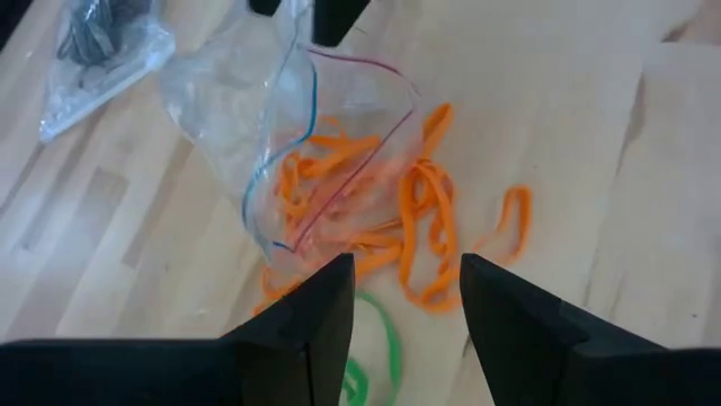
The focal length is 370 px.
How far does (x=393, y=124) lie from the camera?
0.223m

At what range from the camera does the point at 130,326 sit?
0.784 ft

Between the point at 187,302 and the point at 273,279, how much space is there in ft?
0.205

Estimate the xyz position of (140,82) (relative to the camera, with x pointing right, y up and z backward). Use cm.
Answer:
(-18.9, 10.4, -30.6)

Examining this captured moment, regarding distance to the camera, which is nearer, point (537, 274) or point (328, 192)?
point (537, 274)

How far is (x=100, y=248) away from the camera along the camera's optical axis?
266mm

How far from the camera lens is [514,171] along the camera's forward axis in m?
0.193

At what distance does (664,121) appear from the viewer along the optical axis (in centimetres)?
17.8

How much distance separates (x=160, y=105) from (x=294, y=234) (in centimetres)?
17.2

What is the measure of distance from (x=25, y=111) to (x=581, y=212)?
0.472 meters

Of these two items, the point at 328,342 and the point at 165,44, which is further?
the point at 165,44

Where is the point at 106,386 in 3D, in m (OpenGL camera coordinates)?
(-0.025, -0.018, -0.035)

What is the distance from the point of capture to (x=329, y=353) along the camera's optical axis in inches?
3.13

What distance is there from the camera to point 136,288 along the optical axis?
24.6 centimetres

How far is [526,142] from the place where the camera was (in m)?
0.196

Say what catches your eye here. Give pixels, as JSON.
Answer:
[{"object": "open clear bag", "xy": [286, 124]}]

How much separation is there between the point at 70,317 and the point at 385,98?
0.878ft

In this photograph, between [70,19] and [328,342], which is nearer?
[328,342]
